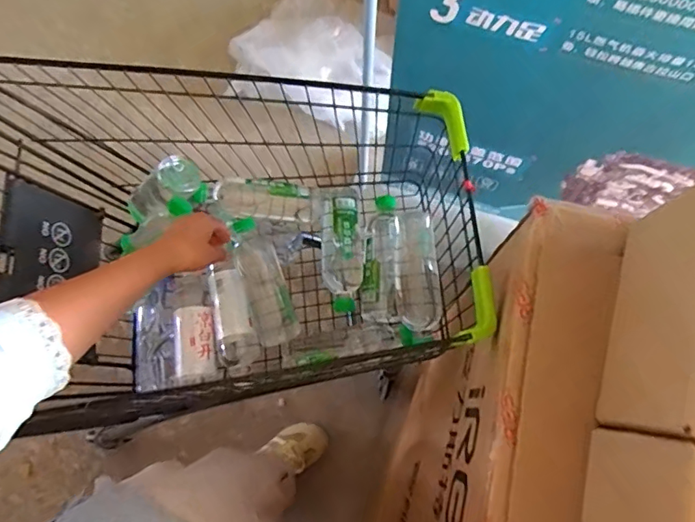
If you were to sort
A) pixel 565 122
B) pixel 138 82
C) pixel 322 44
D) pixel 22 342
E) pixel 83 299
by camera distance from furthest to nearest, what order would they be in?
1. pixel 322 44
2. pixel 565 122
3. pixel 138 82
4. pixel 83 299
5. pixel 22 342

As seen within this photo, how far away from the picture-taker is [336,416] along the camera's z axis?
1.19 m

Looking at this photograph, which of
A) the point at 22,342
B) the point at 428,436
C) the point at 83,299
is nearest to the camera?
the point at 22,342

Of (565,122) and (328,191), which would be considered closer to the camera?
(328,191)

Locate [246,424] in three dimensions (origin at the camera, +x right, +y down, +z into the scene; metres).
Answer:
(-0.235, 0.382, 1.186)

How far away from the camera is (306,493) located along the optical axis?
1.14m

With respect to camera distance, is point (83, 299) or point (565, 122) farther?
point (565, 122)

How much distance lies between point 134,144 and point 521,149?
71.9 cm

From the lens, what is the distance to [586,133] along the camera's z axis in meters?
0.97

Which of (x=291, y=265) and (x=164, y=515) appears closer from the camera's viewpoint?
(x=164, y=515)

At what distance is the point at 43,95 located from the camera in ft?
2.05

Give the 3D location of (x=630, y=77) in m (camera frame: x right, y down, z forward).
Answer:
(0.491, -0.319, 0.881)

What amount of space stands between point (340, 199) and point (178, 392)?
1.289ft

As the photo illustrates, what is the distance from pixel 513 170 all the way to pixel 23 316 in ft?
2.94

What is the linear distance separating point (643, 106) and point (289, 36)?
0.88 metres

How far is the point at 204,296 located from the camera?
864 millimetres

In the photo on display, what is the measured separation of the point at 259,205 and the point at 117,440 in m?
0.62

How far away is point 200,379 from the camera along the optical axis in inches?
30.97

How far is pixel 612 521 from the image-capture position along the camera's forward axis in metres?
0.37

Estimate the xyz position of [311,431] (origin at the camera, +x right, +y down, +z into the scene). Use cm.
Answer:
(-8.1, 38.2, 113.6)

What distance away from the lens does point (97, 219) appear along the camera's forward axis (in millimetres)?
780

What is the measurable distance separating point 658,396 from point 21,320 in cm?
46.7

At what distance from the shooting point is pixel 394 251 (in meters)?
0.82
